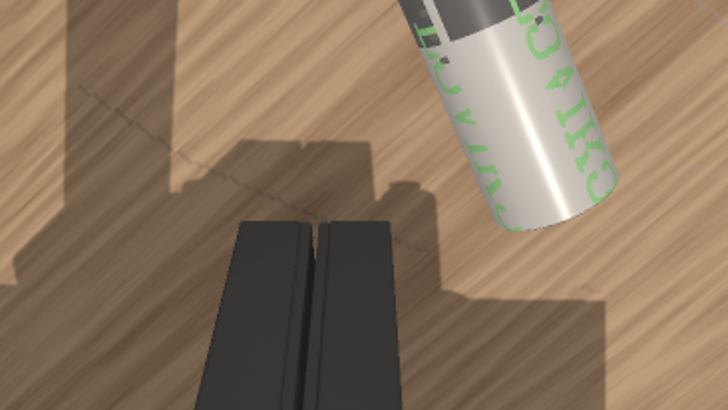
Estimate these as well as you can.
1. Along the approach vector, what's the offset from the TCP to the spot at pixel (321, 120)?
0.8in forward.
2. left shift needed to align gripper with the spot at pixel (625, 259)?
No
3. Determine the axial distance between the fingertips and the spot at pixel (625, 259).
About 0.4in along the axis.
